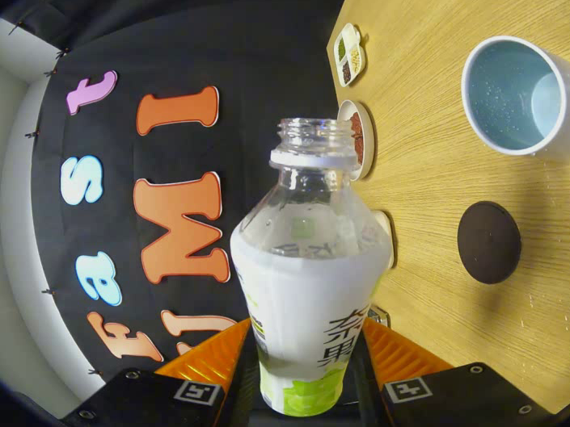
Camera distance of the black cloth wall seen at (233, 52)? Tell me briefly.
The distance between the lens and the black cloth wall seen at (233, 52) is 751 mm.
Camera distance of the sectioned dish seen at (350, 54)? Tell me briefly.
The distance between the lens and the sectioned dish seen at (350, 54) is 512 mm.
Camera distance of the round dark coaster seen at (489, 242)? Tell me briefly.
The distance between the lens and the round dark coaster seen at (489, 242) is 222 mm.
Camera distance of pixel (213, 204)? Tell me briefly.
The distance between the lens and pixel (213, 204) is 774 mm.
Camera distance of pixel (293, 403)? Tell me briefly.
The distance between the lens and pixel (293, 403) is 125 mm.
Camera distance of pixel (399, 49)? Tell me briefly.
The distance between the lens and pixel (399, 49) is 324 mm.
